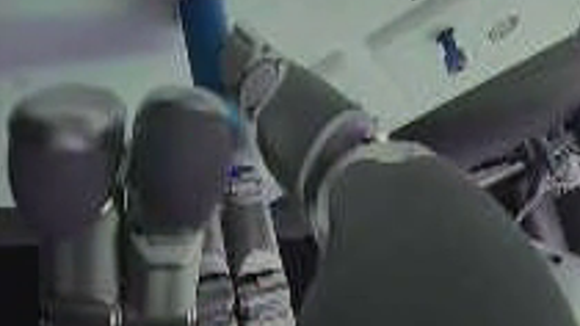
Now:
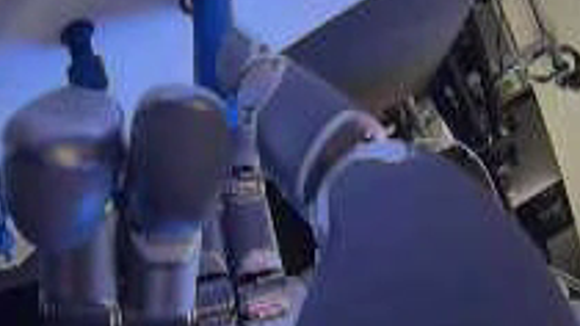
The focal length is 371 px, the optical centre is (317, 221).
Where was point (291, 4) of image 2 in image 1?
[525, 42]
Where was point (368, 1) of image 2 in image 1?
[561, 45]
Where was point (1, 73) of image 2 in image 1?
[395, 48]
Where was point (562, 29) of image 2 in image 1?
out of view
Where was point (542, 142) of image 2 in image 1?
out of view
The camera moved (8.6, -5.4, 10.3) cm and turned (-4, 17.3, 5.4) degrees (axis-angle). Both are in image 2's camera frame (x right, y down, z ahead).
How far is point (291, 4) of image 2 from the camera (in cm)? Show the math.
In image 1: (525, 42)
Lens distortion: too large to triangulate
Depth ~ 18.4 cm
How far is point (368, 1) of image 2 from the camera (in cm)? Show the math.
In image 1: (561, 45)
Lens distortion: too large to triangulate
Depth ~ 23.2 cm
